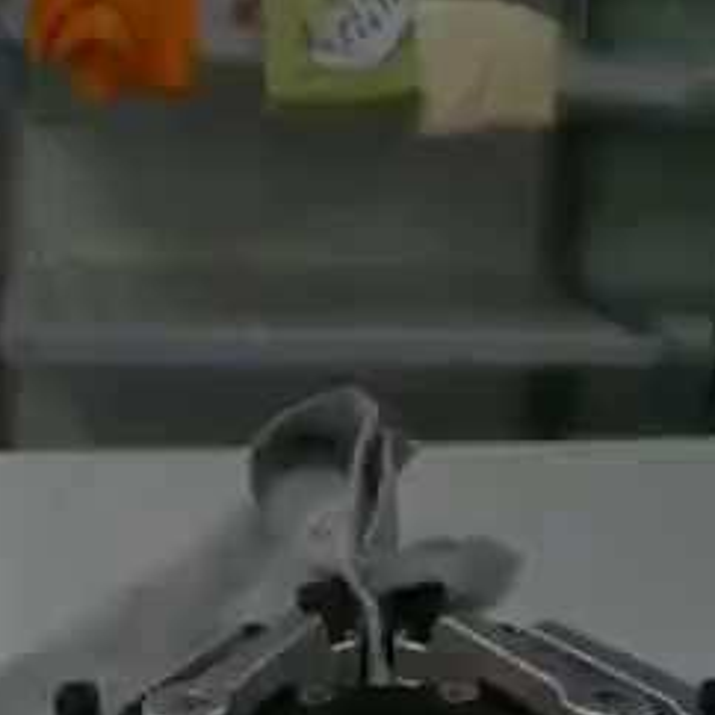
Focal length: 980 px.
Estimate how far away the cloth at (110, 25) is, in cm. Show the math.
True span: about 18.0 cm
Endpoints: (31, 25), (196, 25)
Span in the image = 196 - 31 = 165 px
Depth = focal length * true span / span in the image = 980 * 18.0 / 165 = 106.9 cm
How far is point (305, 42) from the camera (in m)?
1.138
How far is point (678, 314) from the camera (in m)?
1.391
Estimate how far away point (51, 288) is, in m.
1.331
